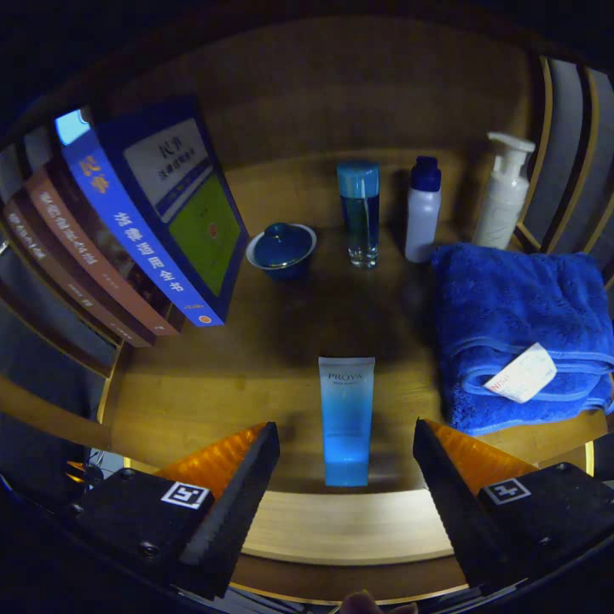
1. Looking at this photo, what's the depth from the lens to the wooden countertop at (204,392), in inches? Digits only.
9.5
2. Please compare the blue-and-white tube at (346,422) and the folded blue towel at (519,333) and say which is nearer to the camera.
folded blue towel
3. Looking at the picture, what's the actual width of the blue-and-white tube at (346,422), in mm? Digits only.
41
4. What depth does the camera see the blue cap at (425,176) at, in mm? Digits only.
215
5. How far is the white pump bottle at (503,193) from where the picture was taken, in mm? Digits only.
212
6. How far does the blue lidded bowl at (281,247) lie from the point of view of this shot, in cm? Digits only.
28.5
